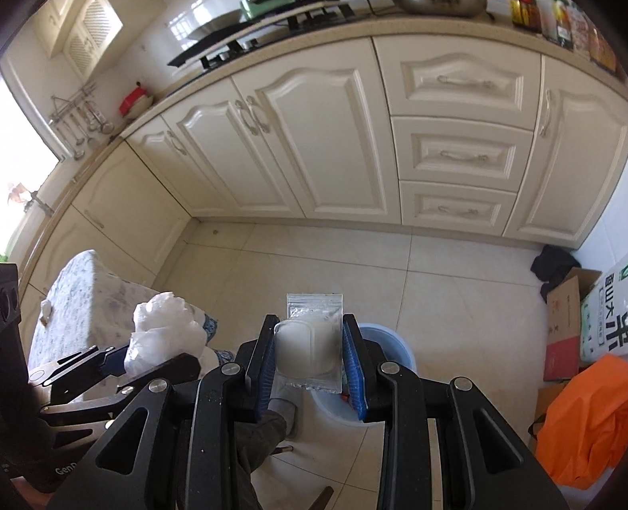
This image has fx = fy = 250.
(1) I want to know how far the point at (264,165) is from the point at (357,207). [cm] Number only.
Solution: 36.2
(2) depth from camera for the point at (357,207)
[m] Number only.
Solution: 0.867
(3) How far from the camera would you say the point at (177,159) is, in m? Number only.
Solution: 0.898
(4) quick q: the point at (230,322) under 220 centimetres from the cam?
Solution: Yes.
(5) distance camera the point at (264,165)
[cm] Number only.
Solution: 81.1
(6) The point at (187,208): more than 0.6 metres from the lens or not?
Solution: Yes.
